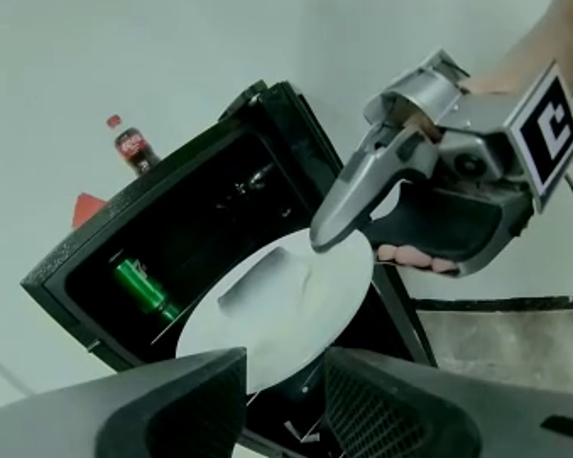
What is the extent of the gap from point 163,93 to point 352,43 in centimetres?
47.6

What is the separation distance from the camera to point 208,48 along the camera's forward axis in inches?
25.53

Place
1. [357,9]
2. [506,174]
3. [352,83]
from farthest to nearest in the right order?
[352,83]
[357,9]
[506,174]

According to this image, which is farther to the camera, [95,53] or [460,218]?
[95,53]

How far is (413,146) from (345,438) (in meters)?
0.15

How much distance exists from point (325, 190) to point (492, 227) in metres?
0.26

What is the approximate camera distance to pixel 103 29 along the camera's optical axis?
474 millimetres

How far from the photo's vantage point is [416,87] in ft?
0.43

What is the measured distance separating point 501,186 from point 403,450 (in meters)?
0.14

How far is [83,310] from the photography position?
0.770 ft

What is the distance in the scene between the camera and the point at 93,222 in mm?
241

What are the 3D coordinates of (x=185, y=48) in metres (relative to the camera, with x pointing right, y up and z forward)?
(-0.284, 0.509, 0.603)

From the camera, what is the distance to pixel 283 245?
0.596ft

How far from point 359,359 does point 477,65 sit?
626mm

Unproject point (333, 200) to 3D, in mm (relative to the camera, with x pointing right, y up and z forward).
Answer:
(30, 18, 160)

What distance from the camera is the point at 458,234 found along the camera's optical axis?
13.1cm

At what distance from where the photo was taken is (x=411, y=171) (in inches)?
5.81

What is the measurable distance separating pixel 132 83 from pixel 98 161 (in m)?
0.22

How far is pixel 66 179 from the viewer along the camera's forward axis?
1.373ft

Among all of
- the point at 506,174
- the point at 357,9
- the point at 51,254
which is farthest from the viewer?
the point at 357,9

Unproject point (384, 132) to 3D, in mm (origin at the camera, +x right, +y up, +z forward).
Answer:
(65, 65, 159)

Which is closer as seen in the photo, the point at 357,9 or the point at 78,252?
the point at 78,252

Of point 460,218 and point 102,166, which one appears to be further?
point 102,166
